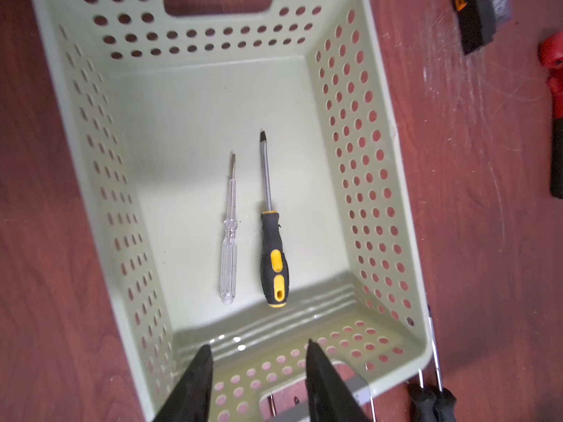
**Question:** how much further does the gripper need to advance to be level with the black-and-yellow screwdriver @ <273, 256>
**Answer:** 0.116 meters

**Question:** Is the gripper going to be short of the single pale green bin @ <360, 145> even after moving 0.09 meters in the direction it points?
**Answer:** yes

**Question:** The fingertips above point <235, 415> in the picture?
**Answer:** yes

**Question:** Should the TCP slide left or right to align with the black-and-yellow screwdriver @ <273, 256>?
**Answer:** right

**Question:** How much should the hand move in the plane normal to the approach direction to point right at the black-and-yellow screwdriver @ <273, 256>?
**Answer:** 0.010 meters right, 0.044 meters down

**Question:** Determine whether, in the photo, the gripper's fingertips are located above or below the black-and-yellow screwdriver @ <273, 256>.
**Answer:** below

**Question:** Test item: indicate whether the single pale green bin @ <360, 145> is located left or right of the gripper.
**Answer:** right

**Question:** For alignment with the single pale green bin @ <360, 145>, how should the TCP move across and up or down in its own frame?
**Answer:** 0.086 meters right, 0.044 meters up

